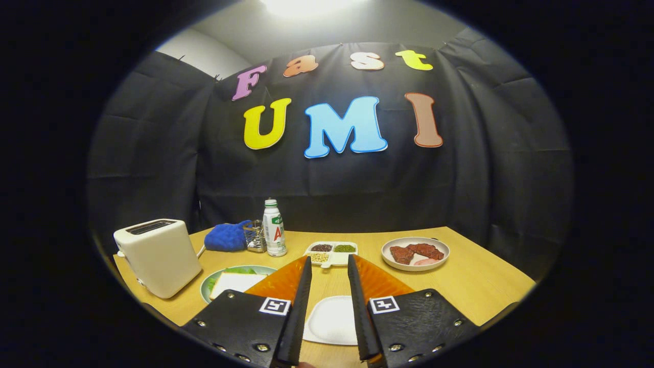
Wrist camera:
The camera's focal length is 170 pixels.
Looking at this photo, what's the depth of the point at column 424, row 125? 59.8 cm
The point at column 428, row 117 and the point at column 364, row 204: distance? 53.7 cm
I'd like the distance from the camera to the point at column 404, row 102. 60.8 cm
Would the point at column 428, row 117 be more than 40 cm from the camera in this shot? Yes
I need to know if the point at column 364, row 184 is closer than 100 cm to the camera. Yes
